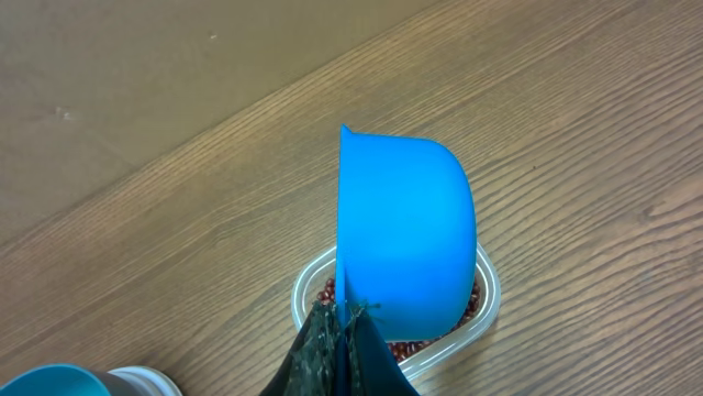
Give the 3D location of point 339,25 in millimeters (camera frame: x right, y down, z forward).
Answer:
(-11, -225, 470)

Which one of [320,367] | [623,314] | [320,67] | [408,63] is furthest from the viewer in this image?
[320,67]

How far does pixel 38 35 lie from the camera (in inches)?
13.15

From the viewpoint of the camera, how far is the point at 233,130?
0.49 meters

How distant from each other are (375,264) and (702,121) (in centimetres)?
44.1

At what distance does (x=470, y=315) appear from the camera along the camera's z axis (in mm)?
272

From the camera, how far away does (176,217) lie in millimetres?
450

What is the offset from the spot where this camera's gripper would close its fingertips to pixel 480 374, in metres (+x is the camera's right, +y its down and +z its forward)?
(0.114, 0.119, 0.211)

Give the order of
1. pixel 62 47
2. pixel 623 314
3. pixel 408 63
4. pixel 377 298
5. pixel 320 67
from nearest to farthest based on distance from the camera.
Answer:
pixel 377 298 → pixel 623 314 → pixel 62 47 → pixel 408 63 → pixel 320 67

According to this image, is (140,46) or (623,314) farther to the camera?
(140,46)

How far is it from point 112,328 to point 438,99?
1.534 feet

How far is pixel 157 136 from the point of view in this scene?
1.568ft

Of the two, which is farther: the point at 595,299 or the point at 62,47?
the point at 62,47

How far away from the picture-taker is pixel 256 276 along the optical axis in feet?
1.28

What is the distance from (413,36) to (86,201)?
0.51 m

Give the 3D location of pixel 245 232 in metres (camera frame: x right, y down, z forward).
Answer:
(-0.121, 0.043, 0.418)

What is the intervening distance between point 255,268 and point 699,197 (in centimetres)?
43.9

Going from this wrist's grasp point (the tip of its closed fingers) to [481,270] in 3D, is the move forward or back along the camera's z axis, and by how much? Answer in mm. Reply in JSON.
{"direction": "forward", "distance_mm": 179}

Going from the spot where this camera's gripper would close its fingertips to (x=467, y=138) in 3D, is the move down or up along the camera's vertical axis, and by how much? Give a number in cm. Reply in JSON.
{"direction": "up", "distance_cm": 10.1}

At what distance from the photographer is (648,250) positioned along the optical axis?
0.32 meters

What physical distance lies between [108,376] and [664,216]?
503mm

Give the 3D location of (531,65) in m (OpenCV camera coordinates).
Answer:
(0.221, -0.158, 0.428)

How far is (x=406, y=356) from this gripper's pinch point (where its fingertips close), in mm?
196

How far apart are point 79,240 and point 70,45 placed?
0.25m

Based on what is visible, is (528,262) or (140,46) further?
(140,46)

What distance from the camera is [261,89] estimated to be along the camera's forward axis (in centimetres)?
49.3

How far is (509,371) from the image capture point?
302 millimetres
